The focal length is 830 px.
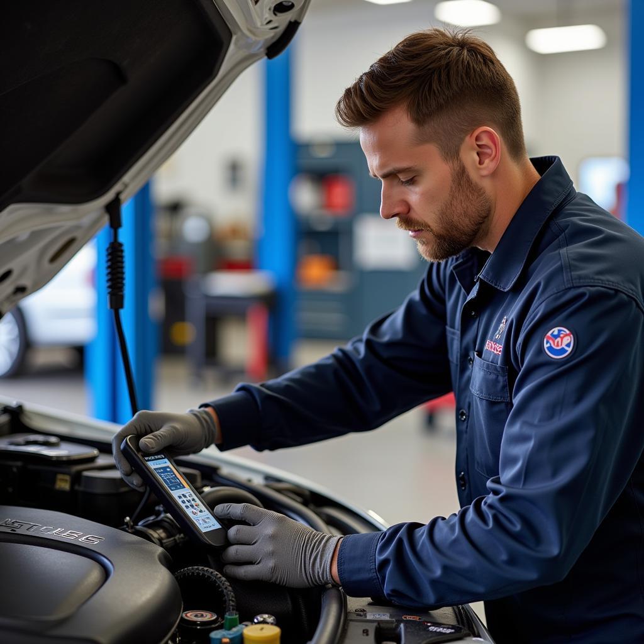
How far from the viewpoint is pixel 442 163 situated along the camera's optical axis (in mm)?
1222

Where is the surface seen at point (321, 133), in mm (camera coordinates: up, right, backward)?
(2036, -10, -8945)

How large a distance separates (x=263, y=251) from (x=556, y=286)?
564 centimetres

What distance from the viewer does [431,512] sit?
11.2 ft

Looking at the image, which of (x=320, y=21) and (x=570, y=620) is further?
(x=320, y=21)

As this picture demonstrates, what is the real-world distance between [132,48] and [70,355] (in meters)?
6.31

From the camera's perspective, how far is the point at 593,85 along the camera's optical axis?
30.0ft

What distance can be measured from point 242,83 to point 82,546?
9101mm

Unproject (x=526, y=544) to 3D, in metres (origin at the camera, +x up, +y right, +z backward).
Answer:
(-0.25, 0.23, -0.94)

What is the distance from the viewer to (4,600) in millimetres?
864

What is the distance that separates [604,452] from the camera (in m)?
0.97

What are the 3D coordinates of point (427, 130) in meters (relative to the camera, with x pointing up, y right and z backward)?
(0.28, 0.15, -1.21)

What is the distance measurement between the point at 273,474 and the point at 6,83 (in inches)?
34.9

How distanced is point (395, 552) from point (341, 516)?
1.42ft

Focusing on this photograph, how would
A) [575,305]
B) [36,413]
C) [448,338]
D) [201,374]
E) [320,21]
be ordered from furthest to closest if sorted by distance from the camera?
[320,21] → [201,374] → [36,413] → [448,338] → [575,305]

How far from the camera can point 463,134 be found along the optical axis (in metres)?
1.23

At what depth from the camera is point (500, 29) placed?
8367 millimetres

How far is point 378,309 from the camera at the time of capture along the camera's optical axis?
8.34 m

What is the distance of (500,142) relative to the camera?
4.12 ft

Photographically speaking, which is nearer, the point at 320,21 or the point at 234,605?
the point at 234,605

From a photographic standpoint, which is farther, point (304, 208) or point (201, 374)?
point (304, 208)

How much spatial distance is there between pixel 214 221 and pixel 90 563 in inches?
341

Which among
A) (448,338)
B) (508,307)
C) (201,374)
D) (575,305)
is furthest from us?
(201,374)
